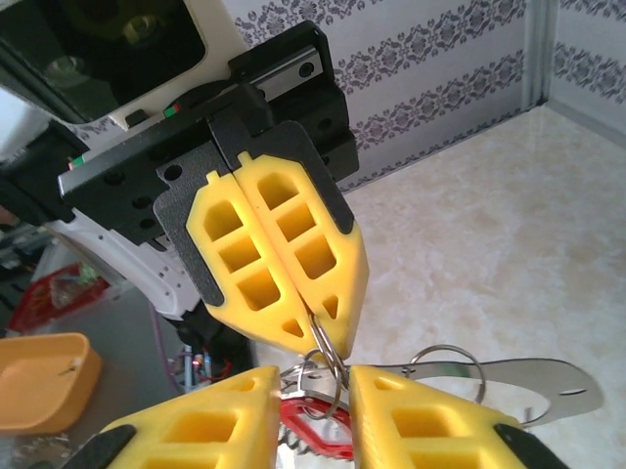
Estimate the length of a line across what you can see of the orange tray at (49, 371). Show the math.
True span ≈ 17.6 cm
Edges: (50, 335), (50, 433)
Apparent span = 433 − 335 = 98 px
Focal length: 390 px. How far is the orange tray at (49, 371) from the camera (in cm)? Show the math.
Depth = focal length × true span / apparent span = 390 × 17.6 / 98 = 70.0 cm
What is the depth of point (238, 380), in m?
0.081
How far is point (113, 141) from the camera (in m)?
0.126
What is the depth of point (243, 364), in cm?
60.5
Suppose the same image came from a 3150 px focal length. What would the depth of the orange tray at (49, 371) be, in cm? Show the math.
Depth = focal length × true span / apparent span = 3150 × 17.6 / 98 = 565.7 cm
